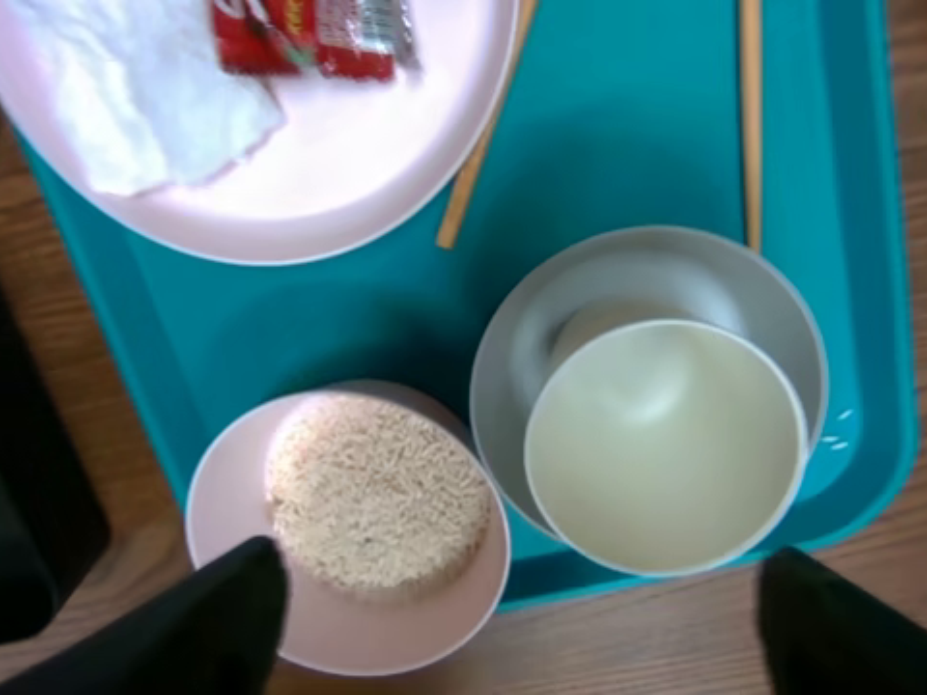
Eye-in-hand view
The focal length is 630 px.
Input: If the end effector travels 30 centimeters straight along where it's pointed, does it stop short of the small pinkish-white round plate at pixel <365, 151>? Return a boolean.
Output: False
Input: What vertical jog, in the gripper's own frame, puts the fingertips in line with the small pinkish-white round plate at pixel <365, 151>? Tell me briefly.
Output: Move 3.6 centimeters up.
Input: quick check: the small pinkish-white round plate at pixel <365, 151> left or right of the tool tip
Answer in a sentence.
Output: Relative to the gripper, the small pinkish-white round plate at pixel <365, 151> is on the left.
